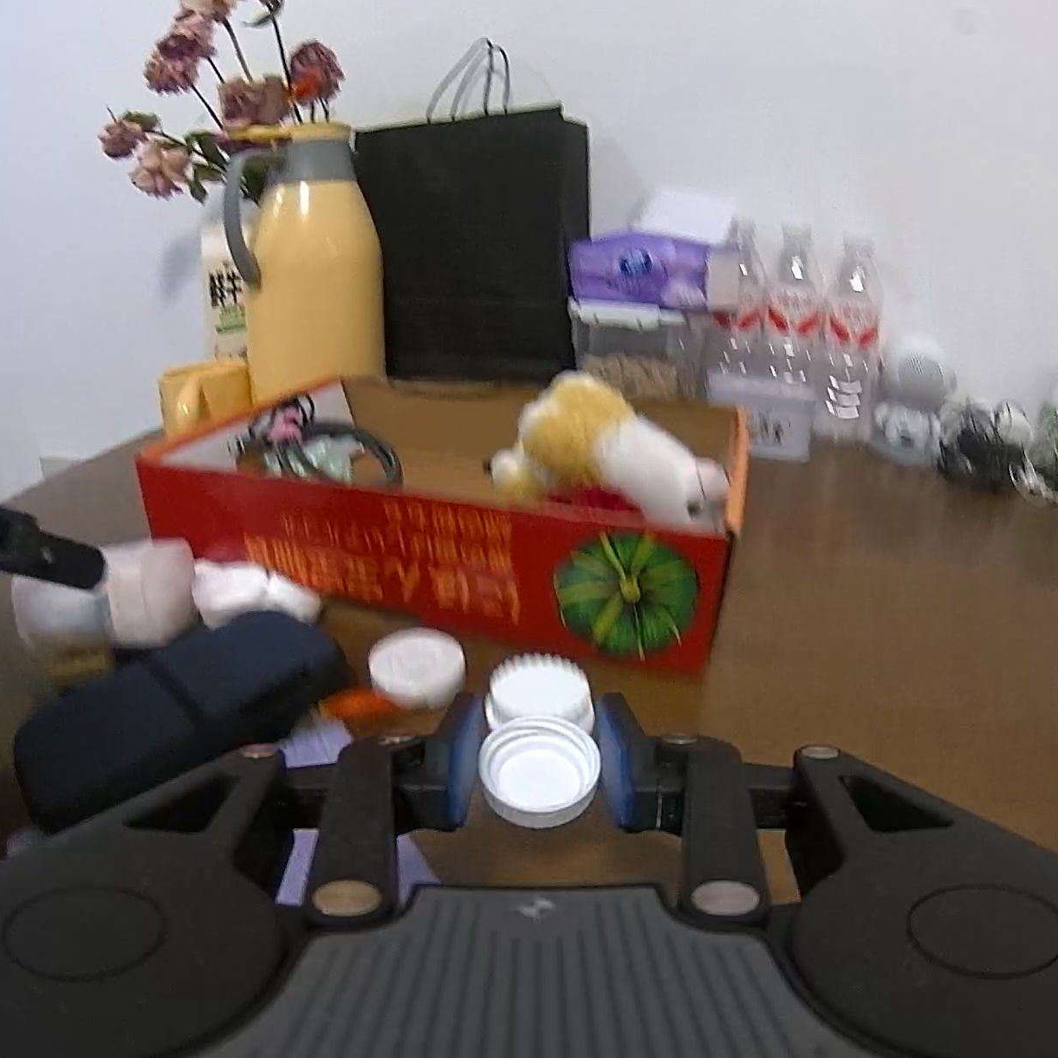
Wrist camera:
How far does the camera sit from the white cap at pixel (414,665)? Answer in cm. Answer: 26.0 centimetres
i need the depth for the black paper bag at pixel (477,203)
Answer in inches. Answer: 22.6 inches
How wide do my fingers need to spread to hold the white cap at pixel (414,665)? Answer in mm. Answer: 40 millimetres
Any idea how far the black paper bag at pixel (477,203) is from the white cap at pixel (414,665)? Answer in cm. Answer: 50.7 centimetres
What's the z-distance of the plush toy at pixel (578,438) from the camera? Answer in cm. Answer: 32.3 centimetres
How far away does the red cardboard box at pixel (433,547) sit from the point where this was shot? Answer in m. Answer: 0.277 metres
